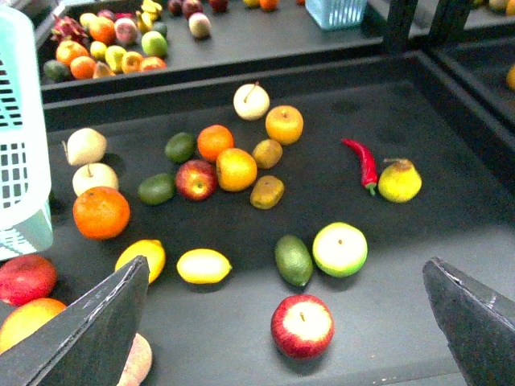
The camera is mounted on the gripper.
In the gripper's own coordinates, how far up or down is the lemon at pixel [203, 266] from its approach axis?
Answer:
26.9cm down
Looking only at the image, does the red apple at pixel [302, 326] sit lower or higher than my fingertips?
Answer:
lower
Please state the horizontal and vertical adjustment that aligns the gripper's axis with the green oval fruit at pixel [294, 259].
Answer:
4.6cm to the right, 25.9cm down
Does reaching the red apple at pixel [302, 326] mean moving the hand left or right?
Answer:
right
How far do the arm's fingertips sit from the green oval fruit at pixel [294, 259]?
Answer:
40.0cm
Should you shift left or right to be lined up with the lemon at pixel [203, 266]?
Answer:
left
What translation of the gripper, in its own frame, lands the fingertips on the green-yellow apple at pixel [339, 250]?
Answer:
11.7cm to the right, 24.8cm down, 30.9cm forward
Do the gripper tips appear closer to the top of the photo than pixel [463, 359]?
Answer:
yes
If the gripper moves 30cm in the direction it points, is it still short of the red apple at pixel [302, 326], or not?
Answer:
no
